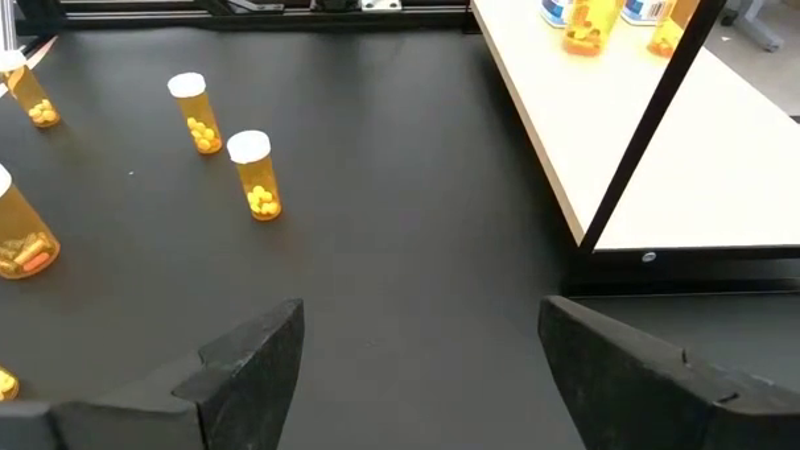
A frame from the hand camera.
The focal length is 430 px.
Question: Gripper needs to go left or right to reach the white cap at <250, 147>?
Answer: left

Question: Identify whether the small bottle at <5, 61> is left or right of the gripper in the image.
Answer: left

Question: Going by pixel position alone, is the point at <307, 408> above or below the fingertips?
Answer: below

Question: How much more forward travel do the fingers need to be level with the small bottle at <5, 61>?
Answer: 295 mm

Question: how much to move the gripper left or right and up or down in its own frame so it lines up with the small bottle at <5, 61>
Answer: left: 330 mm; up: 71 mm

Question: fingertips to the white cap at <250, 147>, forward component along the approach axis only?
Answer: 183 mm

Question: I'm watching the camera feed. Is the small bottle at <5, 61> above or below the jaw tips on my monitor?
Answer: above

